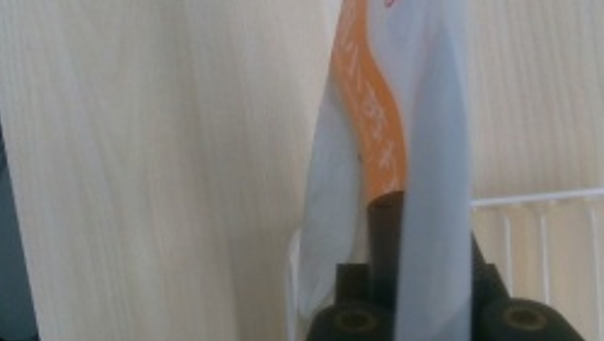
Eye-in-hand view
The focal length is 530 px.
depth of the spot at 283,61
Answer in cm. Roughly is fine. About 33 centimeters
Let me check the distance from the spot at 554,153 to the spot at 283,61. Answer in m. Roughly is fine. About 0.18 meters
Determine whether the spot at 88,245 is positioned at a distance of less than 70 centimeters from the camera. Yes
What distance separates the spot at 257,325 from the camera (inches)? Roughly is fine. About 13 inches
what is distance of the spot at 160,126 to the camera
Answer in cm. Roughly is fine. About 32 centimeters
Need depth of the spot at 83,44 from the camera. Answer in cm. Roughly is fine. About 32 centimeters
